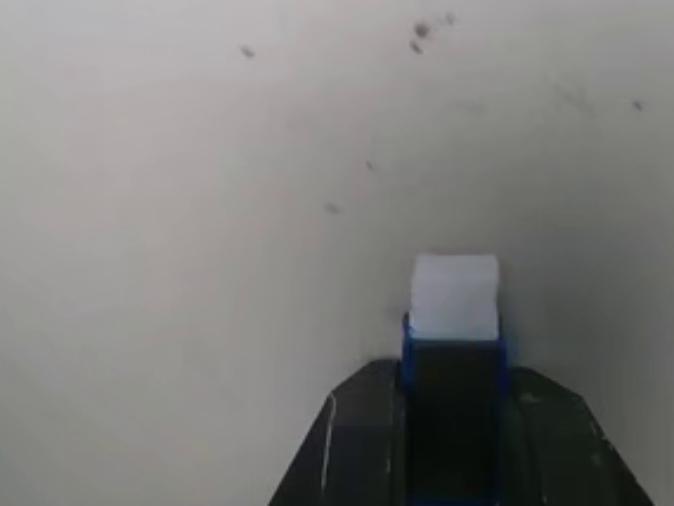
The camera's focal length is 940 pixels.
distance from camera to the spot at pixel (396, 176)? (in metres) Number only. 0.112
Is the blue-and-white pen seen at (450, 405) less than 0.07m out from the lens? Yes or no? no
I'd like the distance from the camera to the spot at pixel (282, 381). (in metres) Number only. 0.120
